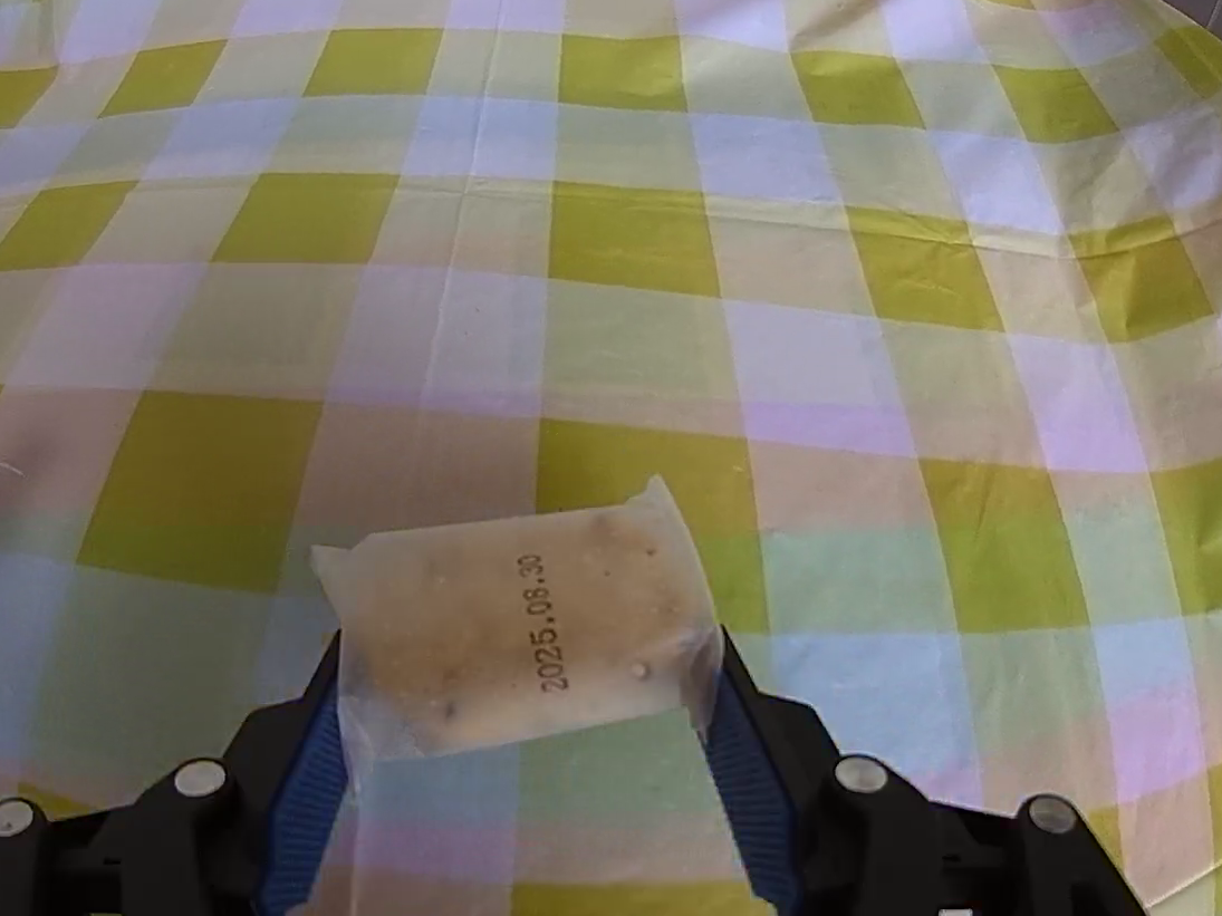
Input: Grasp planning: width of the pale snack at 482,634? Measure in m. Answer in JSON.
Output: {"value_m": 0.036}
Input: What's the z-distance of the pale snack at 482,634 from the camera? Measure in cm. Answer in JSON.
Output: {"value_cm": 10.0}
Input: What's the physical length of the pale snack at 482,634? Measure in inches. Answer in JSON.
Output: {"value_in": 2.3}
